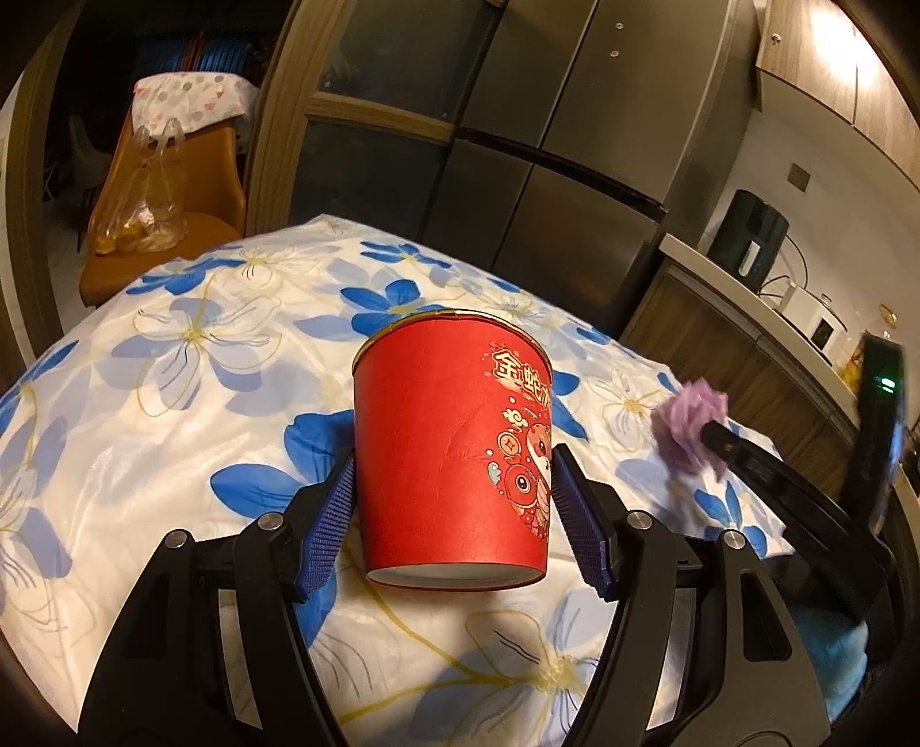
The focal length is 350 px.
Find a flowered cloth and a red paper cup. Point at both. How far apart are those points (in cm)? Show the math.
Flowered cloth: pixel (199, 397), depth ≈ 13.4 cm
Red paper cup: pixel (452, 390), depth ≈ 9.9 cm
Gap in the image plane ≈ 12.1 cm
Depth gap = 13.4 − 9.9 = 3.5 cm
Straight-line distance = √(gap in the image plane² + depth gap²) = √(12.1² + 3.5²) = 12.6 cm
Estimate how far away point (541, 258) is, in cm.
85.6
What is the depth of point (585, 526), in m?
0.08
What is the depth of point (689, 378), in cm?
75.0
